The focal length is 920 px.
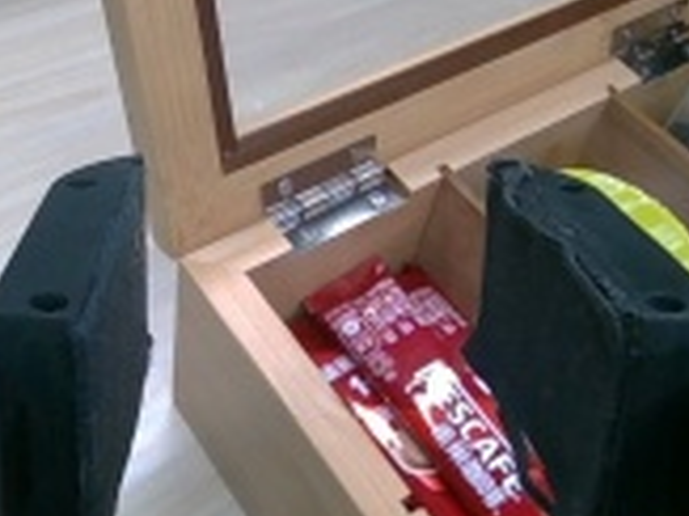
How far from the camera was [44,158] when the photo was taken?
1.096 ft

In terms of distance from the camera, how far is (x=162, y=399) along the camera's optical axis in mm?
285

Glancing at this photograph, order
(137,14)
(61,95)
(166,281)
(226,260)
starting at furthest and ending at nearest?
1. (61,95)
2. (166,281)
3. (226,260)
4. (137,14)

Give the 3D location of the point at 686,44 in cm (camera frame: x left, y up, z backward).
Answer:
(-11.4, 7.2, -31.7)

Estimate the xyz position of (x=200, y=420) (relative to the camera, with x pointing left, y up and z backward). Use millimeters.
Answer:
(42, -47, -267)

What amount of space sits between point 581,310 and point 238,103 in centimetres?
15.7

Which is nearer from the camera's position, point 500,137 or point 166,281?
point 500,137

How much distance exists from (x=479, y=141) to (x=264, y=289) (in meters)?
0.078

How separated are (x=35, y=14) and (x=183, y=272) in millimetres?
212

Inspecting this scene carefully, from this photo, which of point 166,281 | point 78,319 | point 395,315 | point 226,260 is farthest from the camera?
point 166,281

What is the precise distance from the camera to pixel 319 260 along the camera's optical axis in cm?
24.9

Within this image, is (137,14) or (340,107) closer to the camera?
(137,14)

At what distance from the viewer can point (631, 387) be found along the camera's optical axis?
0.080m

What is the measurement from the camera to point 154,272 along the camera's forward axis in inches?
12.30

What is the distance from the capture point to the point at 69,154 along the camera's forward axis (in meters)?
0.338

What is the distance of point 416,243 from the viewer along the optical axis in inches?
10.94

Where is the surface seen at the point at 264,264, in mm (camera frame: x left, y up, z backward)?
(21, -1, -232)

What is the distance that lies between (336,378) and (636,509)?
0.547ft

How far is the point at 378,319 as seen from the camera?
253 mm

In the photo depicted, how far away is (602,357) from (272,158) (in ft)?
0.530

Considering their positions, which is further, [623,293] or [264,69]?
[264,69]

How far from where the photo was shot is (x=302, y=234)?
240 mm

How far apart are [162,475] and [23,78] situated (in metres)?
0.180
